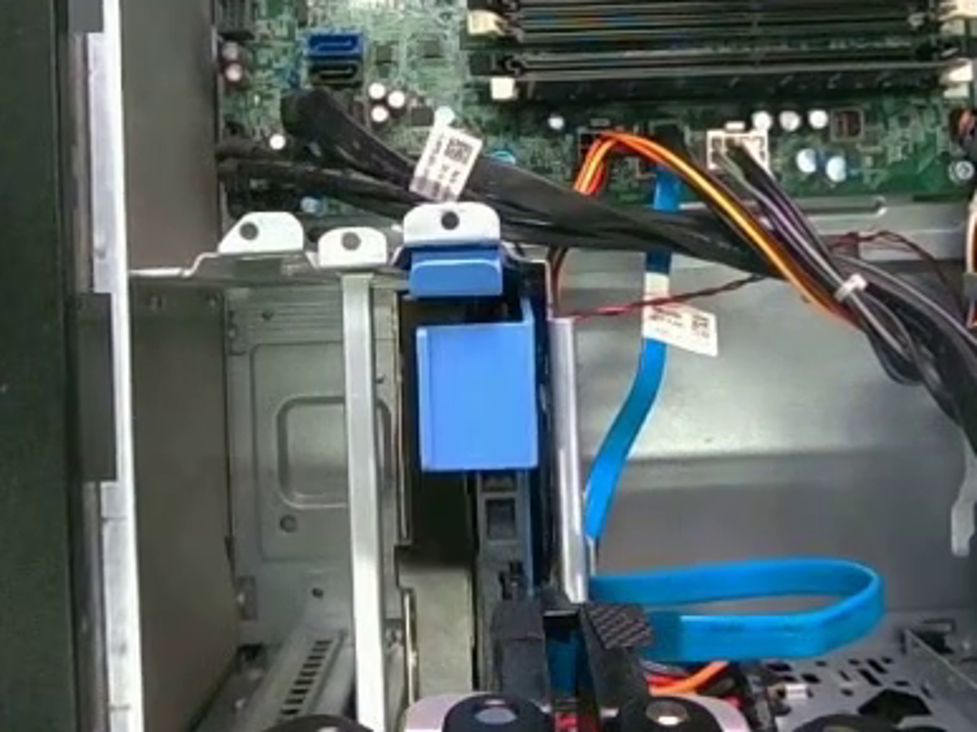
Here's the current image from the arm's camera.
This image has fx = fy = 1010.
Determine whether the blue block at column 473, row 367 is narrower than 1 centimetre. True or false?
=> false
